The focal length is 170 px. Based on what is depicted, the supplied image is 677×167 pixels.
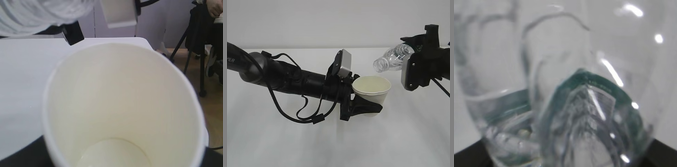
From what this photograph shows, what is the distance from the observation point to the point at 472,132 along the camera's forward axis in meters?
0.294

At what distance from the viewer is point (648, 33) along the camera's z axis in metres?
0.382

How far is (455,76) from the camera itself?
0.828 feet

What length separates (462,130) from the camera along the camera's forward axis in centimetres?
27.5
